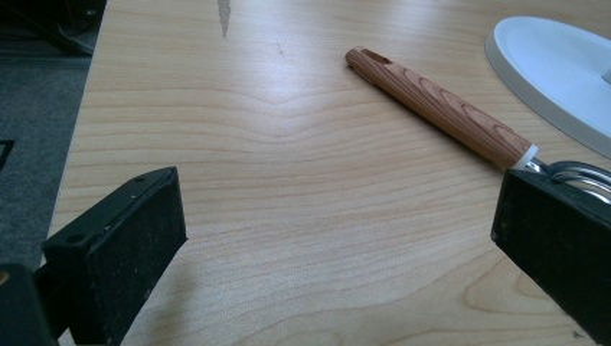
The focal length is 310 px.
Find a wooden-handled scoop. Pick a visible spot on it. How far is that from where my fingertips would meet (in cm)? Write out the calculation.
Where the fingertips would meet: pixel (333, 178), depth ≈ 11.2 cm
Wooden-handled scoop: pixel (463, 121), depth ≈ 17.1 cm
Forward = object depth − fingertip depth = 17.1 − 11.2 = 5.9 cm
Right of the fingertips ≈ 7.7 cm
Down from the fingertips ≈ -3.0 cm
Total distance = √(forward² + right² + down²) = √(5.9² + 7.7² + (-3.0)²) = 10.2 cm
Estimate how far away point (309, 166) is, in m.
0.15
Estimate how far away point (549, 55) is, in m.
0.27
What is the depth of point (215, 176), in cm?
13.5
